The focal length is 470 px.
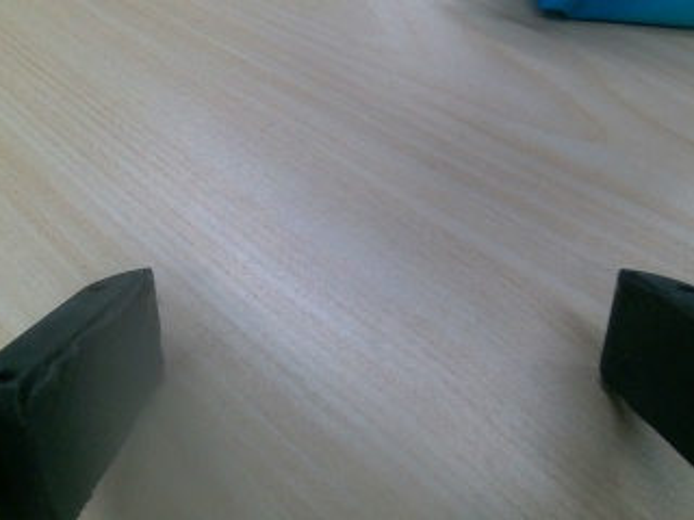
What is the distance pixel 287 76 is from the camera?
137 mm

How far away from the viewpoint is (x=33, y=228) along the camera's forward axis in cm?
11.4

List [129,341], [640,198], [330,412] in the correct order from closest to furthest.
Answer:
[129,341] < [330,412] < [640,198]

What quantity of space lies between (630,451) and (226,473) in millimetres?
78

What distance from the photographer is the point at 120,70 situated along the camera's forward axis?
0.139 m

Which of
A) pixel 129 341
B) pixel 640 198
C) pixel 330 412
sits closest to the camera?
pixel 129 341

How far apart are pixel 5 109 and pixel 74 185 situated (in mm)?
38

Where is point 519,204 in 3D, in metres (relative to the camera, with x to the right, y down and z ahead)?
(0.043, -0.014, 0.117)

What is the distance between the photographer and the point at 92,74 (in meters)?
0.138

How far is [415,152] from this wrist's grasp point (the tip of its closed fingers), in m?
0.038

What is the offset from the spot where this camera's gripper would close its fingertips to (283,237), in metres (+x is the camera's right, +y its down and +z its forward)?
(-0.022, -0.012, 0.000)

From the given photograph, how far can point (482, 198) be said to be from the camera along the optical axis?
0.118 m

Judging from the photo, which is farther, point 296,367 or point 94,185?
point 94,185

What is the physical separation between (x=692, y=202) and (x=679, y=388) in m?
0.066

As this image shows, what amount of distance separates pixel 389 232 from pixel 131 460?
73 millimetres

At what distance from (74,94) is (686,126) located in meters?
0.172

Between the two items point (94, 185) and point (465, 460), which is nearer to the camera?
point (465, 460)

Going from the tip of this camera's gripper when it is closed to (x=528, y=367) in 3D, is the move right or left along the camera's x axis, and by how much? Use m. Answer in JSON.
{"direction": "right", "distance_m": 0.031}

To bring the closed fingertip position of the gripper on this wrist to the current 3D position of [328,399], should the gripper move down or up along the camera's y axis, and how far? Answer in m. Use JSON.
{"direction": "down", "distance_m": 0.022}

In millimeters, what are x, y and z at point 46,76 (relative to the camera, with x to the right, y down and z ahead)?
(-89, -55, 137)

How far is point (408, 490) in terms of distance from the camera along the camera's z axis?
0.289 ft

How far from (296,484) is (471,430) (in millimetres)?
36

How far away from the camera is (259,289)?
0.350 feet

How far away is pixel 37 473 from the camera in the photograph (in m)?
0.054

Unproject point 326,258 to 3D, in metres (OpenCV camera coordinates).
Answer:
(-0.005, 0.000, 0.110)

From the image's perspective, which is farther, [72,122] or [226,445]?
[72,122]

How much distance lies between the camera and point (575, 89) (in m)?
0.135
